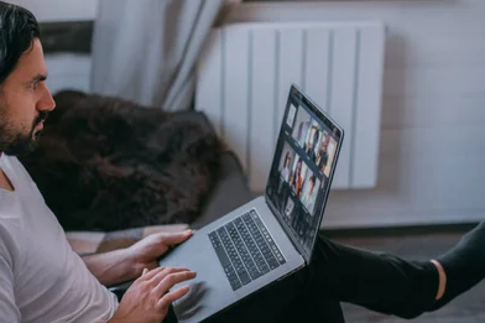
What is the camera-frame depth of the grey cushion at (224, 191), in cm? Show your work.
Edge pixels: (231, 150), (196, 228)
Physical size parallel to the image plane ~ 22.8 cm
Apparent size = sqrt((231 - 196)**2 + (228 - 150)**2) = 85 px
Focal length ~ 920 px
Distance from the camera = focal length * physical size / apparent size = 920 * 22.8 / 85 = 246.8 cm
